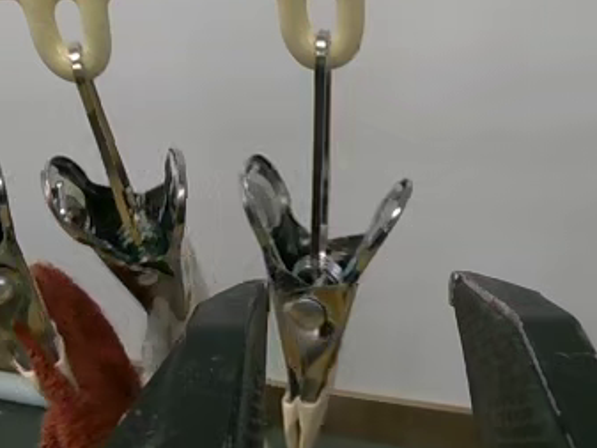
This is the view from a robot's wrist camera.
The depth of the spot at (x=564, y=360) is 7 cm.
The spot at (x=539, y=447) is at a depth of 7 cm.
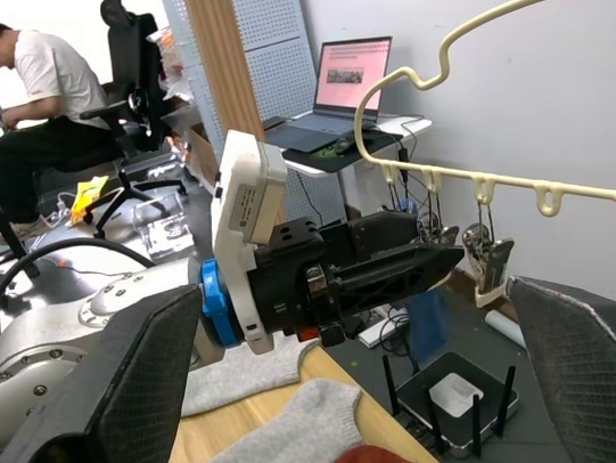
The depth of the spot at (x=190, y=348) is 10 cm.
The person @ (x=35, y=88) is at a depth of 206 cm.
